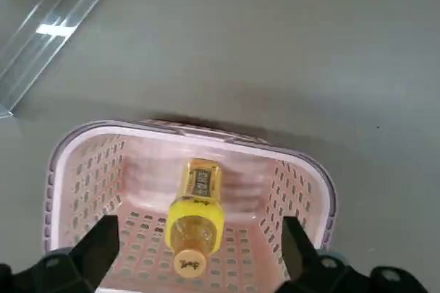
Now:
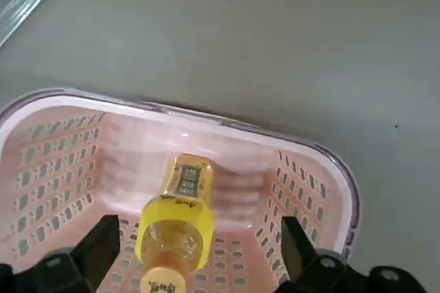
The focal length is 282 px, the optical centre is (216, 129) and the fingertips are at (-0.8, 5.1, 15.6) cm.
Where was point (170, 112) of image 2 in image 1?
[185, 134]
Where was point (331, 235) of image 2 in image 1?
[315, 222]
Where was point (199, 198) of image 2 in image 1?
[212, 197]
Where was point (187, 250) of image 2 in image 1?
[205, 238]
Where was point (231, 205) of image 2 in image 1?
[238, 199]
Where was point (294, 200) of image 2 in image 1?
[289, 195]
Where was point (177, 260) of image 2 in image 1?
[198, 245]
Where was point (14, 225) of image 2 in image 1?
[70, 223]
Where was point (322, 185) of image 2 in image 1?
[309, 184]
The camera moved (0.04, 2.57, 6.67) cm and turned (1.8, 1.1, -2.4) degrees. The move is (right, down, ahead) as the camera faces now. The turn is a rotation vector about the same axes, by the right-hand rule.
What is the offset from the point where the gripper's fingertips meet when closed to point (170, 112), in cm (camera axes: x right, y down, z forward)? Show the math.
Match in image 1: (185, 134)
Lens distortion: small
With the camera's turn undone = (185, 134) rotated by (-1.8, -1.1, 2.4) degrees = (179, 141)
Shift in y = 141 − 112 = 29 px
Pixels from centre = 141 − 129 = 12 px
Depth = (focal length × move down − pixels from centre × move ahead) / shift = (282 × 2.57 − 12 × 6.67) / 29 = (724.74 − 80.04) / 29 = 644.7 / 29 = 22.2 cm
Right of the camera = (x − centre x) × depth / focal length = (170 − 216) × 22.2 / 282 = -3.6 cm
Down from the camera = (y − centre y) × depth / focal length = (112 − 129) × 22.2 / 282 = -1.3 cm
From the fingertips = (right, down, depth) − fingertips = (-3.6, -1.3, 22.2) − (-0.8, 5.1, 15.6) = (-2.8, -6.4, 6.6) cm
Would the fingertips close on that exact spot? no
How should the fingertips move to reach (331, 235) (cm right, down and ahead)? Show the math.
Match in image 1: (315, 222)
Lens distortion: small
With the camera's turn undone = (315, 222) rotated by (-1.8, -1.1, 2.4) degrees = (306, 235)
Shift in x = 306 − 331 = -25 px
Pixels from centre = 306 − 216 = 90 px
Depth = (focal length × move right − pixels from centre × move ahead) / shift = (282 × 0.04 − 90 × 6.67) / (-25) = (11.28 − 600.3) / (-25) = -589.02 / (-25) = 23.6 cm
Right of the camera = (x − centre x) × depth / focal length = (331 − 216) × 23.6 / 282 = 9.6 cm
Down from the camera = (y − centre y) × depth / focal length = (235 − 129) × 23.6 / 282 = 8.9 cm
From the fingertips = (right, down, depth) − fingertips = (9.6, 8.9, 23.6) − (-0.8, 5.1, 15.6) = (10.4, 3.8, 8.0) cm
Would the fingertips close on that exact spot? no
